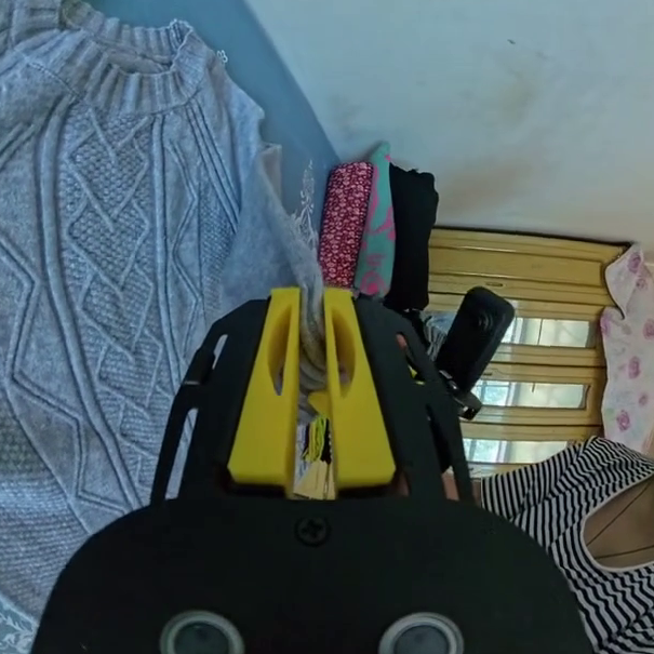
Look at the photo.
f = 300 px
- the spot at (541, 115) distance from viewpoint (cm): 58
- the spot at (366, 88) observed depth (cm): 60
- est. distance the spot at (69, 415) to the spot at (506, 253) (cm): 220
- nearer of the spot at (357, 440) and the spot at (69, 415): spot at (357, 440)
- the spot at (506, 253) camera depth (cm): 179
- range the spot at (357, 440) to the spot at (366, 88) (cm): 82
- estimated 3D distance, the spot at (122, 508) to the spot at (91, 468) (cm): 8
